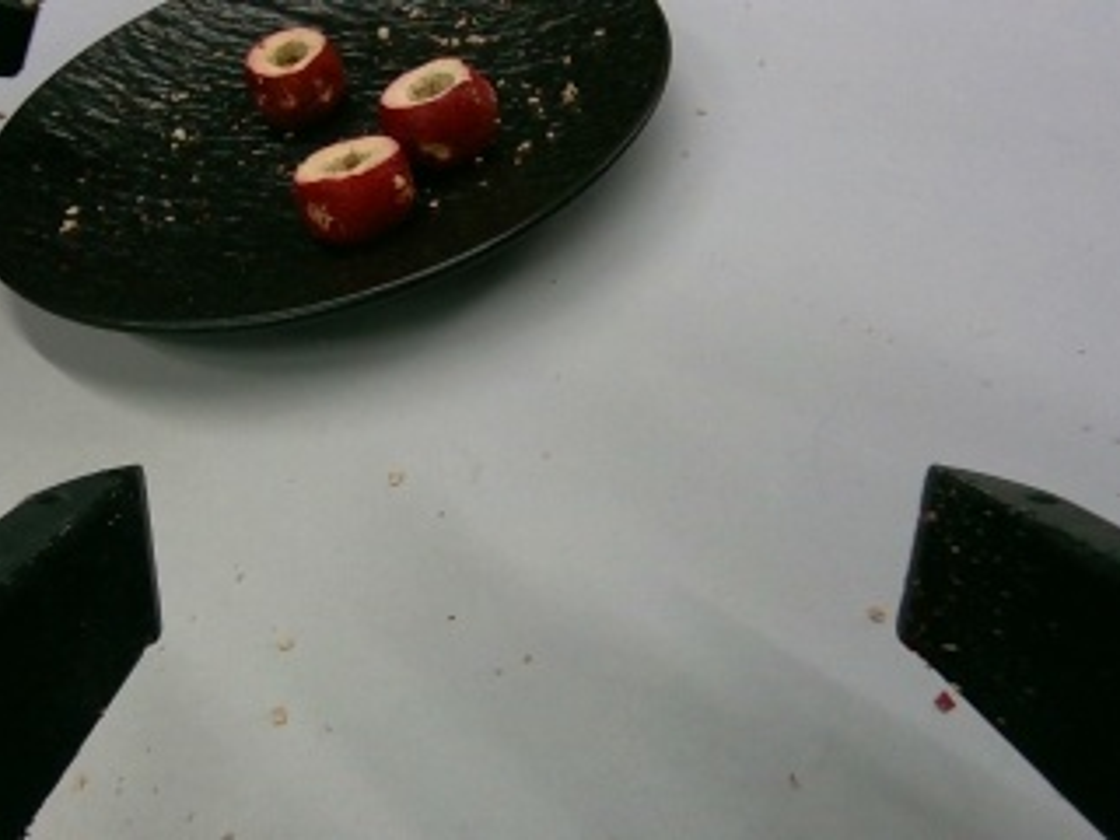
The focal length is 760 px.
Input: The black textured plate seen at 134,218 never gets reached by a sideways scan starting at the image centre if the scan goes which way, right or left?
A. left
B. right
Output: B
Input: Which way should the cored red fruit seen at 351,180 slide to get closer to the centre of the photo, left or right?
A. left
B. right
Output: B
